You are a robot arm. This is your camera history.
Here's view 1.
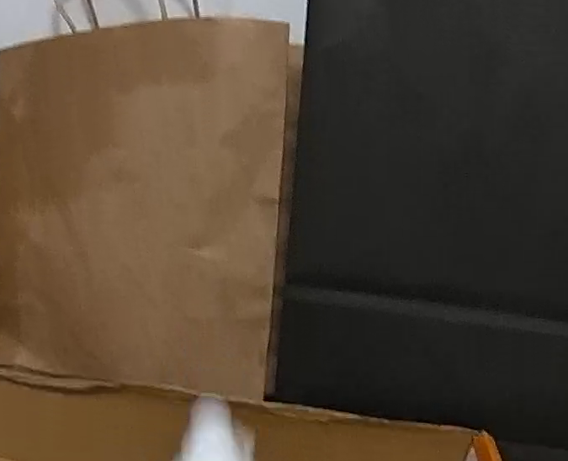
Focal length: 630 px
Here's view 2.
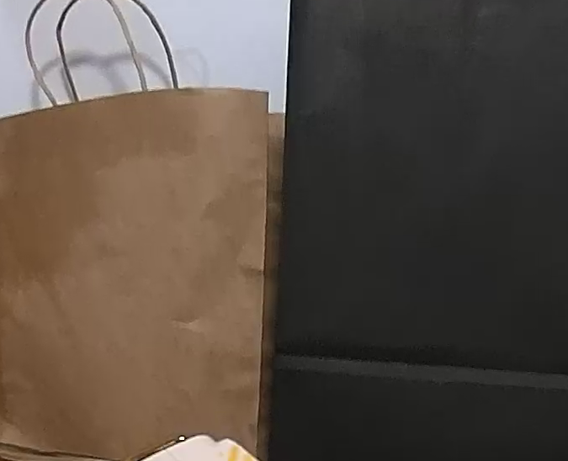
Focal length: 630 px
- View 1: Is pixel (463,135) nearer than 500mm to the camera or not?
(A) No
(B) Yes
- (B)
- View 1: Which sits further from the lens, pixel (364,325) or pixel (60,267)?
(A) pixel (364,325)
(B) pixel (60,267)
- (B)
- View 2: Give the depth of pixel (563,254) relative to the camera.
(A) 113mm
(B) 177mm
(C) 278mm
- (C)
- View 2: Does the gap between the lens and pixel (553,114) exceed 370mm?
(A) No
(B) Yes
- (A)
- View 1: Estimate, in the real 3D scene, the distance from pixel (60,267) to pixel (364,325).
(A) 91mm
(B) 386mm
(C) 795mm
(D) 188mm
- (D)
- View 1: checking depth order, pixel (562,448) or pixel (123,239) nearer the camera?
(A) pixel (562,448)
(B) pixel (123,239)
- (A)
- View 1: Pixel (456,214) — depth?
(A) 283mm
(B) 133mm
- (A)
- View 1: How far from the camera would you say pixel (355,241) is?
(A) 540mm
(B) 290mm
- (B)
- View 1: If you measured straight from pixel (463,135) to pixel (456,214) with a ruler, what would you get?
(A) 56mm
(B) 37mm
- (B)
